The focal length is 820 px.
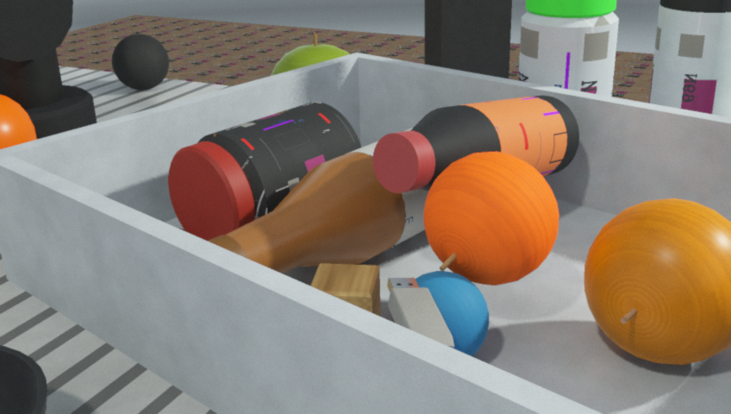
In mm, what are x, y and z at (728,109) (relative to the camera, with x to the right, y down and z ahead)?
(252, -67, 570)

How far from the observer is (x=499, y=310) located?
1.364 ft

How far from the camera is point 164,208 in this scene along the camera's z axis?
1.728 ft

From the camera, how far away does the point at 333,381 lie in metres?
0.286

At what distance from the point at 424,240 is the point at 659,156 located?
0.148 meters

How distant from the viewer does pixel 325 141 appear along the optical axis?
0.494 m

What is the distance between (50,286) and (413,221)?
198mm

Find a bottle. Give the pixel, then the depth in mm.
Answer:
[477, 130], 420 mm

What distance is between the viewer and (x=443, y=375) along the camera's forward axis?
0.810ft

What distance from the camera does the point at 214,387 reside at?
13.58 inches

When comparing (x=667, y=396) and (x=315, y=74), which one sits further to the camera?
(x=315, y=74)

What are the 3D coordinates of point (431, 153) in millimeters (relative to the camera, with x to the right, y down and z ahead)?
(32, -26, 404)

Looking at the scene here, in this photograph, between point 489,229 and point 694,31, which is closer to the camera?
point 489,229

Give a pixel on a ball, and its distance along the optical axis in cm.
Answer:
(140, 61), 81.3 cm

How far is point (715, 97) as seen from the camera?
1.845 feet

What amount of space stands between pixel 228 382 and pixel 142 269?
64mm

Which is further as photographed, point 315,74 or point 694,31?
point 315,74

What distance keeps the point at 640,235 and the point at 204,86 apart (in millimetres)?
600

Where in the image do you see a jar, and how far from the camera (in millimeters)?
[253,166], 457 millimeters

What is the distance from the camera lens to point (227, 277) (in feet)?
1.021

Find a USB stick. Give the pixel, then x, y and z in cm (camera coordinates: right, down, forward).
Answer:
(417, 310), at (2.1, 4.2, 33.1)
